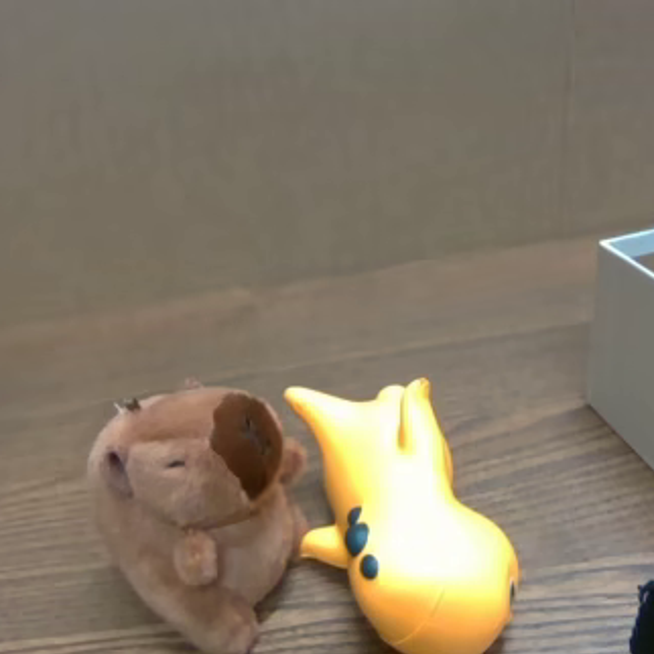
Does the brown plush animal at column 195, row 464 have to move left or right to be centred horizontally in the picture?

right

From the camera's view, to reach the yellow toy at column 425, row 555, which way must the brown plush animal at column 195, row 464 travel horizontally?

right

